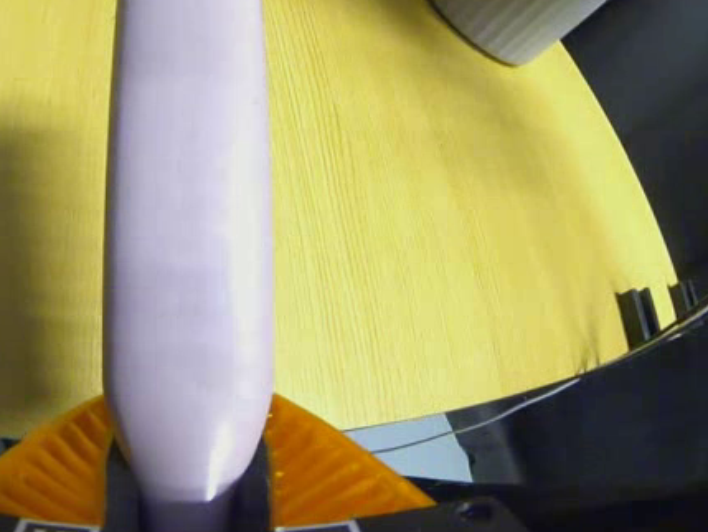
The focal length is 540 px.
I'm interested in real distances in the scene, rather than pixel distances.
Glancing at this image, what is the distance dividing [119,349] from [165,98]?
65 mm

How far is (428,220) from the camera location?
386mm

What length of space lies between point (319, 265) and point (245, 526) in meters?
0.227

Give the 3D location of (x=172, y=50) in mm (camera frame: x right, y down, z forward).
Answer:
(-41, -57, 109)

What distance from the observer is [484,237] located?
0.421 m

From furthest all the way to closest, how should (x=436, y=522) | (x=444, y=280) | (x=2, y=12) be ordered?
(x=444, y=280)
(x=2, y=12)
(x=436, y=522)

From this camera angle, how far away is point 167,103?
0.108m

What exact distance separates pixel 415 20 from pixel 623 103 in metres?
0.720

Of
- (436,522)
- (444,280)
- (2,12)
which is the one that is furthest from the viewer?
(444,280)

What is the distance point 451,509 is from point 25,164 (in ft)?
0.810

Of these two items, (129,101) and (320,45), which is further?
(320,45)

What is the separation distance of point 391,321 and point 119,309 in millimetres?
239

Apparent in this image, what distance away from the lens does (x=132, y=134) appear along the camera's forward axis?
0.347 feet

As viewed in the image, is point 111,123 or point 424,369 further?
point 424,369

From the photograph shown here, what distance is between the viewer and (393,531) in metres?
0.084

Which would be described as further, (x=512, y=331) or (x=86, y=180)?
(x=512, y=331)

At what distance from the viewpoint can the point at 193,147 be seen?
0.109 meters

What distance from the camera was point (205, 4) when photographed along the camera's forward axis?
0.113m

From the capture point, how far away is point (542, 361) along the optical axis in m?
0.415

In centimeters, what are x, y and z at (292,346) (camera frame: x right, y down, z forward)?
(-3.1, 4.9, 28.1)

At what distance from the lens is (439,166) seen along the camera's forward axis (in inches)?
16.65

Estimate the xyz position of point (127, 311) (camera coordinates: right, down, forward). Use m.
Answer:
(-0.046, 0.012, 0.103)

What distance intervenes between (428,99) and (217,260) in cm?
39.5
